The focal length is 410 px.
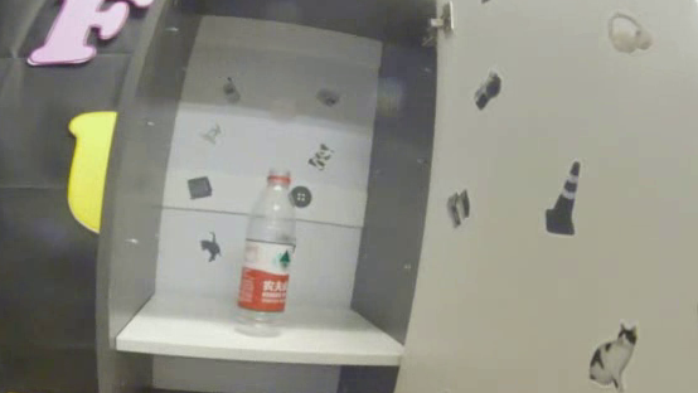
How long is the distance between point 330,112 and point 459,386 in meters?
0.58

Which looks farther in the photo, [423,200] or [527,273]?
[423,200]

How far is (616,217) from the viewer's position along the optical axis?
0.23m

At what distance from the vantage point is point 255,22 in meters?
0.73

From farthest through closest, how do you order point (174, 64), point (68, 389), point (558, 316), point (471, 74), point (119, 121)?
point (68, 389), point (174, 64), point (471, 74), point (119, 121), point (558, 316)

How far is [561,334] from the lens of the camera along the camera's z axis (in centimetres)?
24.7

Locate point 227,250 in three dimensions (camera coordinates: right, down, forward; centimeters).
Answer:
(-21.2, 10.2, 67.4)

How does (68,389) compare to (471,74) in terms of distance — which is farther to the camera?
(68,389)

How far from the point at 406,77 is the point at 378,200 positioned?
0.24 m

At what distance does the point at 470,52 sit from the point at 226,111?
446 millimetres

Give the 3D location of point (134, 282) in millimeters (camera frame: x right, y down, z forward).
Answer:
(-281, 117, 461)

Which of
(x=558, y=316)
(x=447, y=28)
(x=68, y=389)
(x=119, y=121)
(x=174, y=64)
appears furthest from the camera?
(x=68, y=389)

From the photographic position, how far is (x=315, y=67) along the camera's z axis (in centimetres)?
75.5

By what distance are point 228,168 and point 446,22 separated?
450mm

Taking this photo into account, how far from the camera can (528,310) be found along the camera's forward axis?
285 millimetres

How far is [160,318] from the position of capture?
1.554 feet

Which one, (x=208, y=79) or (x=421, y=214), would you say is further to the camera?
(x=208, y=79)

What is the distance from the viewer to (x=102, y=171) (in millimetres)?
743

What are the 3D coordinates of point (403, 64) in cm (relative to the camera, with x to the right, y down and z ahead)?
(9.8, -26.3, 66.2)

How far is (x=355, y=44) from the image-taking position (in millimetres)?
782

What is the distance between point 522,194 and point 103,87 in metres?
0.88

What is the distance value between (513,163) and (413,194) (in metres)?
0.21

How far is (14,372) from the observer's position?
580 mm
